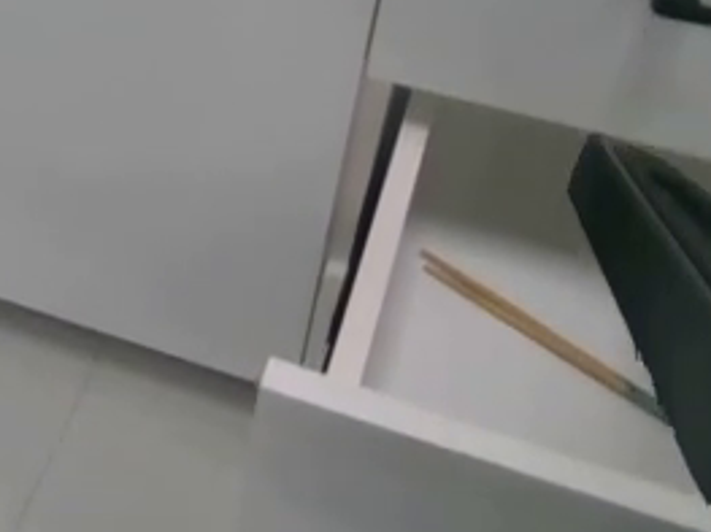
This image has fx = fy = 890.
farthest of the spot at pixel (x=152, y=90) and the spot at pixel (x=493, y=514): the spot at pixel (x=152, y=90)
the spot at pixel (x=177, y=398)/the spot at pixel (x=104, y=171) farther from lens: the spot at pixel (x=177, y=398)
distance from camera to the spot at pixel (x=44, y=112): 66.5 centimetres
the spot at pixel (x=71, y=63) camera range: 62.1 centimetres
